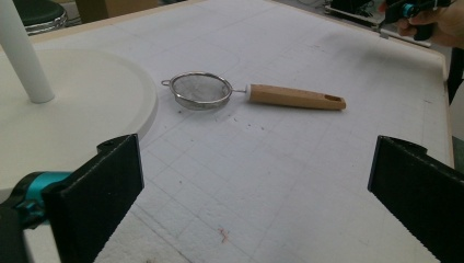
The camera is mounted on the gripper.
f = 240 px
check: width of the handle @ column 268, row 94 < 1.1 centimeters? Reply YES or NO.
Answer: NO
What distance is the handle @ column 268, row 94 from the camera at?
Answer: ~27.4 centimeters
